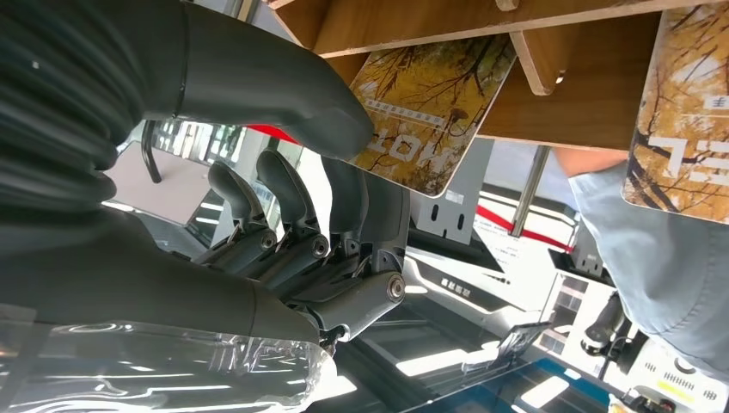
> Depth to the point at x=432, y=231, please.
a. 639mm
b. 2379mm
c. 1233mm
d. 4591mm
c. 1233mm
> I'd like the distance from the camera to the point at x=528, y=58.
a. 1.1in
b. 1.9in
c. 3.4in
c. 3.4in
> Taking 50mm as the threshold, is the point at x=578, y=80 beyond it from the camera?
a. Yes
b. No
a. Yes
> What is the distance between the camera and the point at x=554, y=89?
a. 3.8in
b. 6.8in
a. 3.8in
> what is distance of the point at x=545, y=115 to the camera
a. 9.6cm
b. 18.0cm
a. 9.6cm
